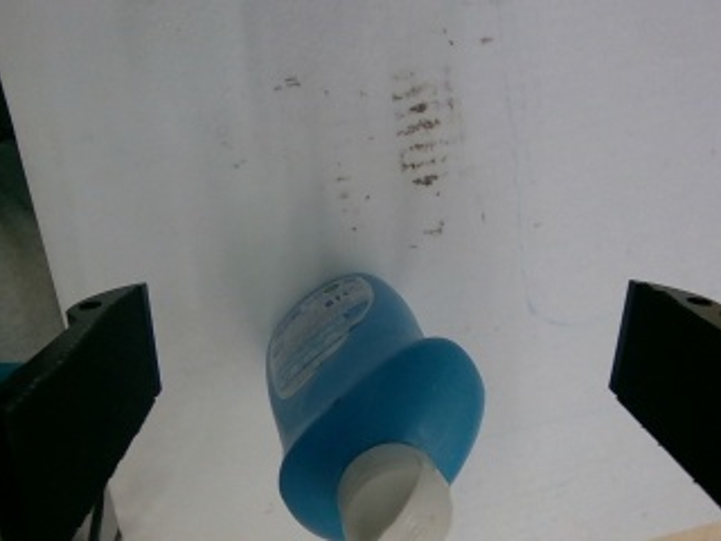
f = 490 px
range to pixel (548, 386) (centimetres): 36.7
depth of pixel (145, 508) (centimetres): 32.1
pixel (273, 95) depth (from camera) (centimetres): 29.4
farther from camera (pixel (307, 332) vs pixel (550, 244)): pixel (550, 244)
